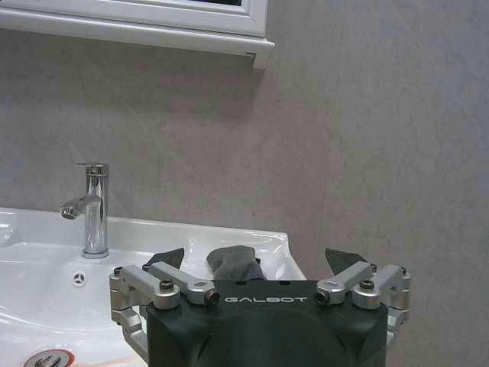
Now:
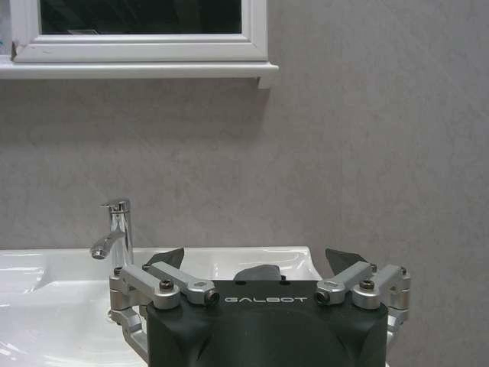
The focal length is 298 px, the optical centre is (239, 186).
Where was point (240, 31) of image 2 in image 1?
[239, 3]
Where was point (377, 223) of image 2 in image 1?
[358, 217]
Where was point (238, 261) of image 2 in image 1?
[214, 240]
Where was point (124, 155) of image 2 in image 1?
[109, 120]
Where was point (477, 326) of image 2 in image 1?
[444, 329]
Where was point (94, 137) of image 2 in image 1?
[80, 98]
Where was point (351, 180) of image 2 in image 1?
[336, 171]
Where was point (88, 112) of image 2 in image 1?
[76, 71]
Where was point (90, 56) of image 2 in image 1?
[82, 10]
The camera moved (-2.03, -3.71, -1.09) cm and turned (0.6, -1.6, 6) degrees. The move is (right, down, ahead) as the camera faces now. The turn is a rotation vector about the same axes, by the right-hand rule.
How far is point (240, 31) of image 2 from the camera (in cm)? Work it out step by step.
Same point in image 1: (239, 3)
Lens distortion: small
Corrected for the turn = (239, 3) rotated by (-0.6, 1.6, -6) degrees = (228, 8)
Disparity in y = 8 - 31 = -23 px
Pixels from centre = 8 - 186 = -178 px
Depth = (focal length · move down - pixels from centre · move ahead) / disparity = (298 · (-3.71) - (-178) · (-1.09)) / (-23) = (-1105.58 - 194.02) / (-23) = -1299.6 / (-23) = 56.5 cm
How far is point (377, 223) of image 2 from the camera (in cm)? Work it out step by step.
Same point in image 1: (358, 217)
Lens distortion: small
Corrected for the turn = (358, 217) rotated by (-0.6, 1.6, -6) degrees = (371, 207)
Disparity in y = 207 - 223 = -16 px
Pixels from centre = 207 - 186 = 21 px
Depth = (focal length · move down - pixels from centre · move ahead) / disparity = (298 · (-3.71) - 21 · (-1.09)) / (-16) = (-1105.58 - (-22.89)) / (-16) = -1082.69 / (-16) = 67.7 cm
